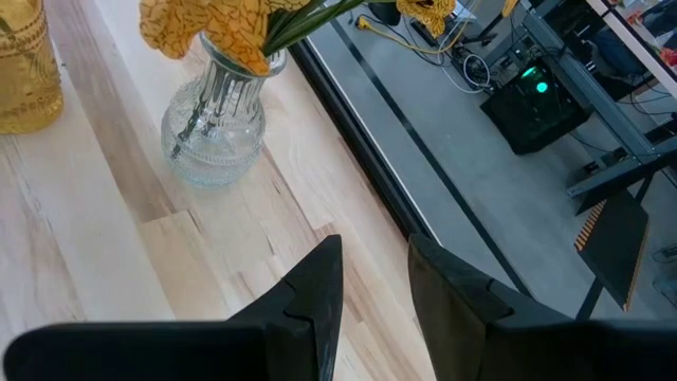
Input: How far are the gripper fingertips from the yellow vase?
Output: 0.240 m.
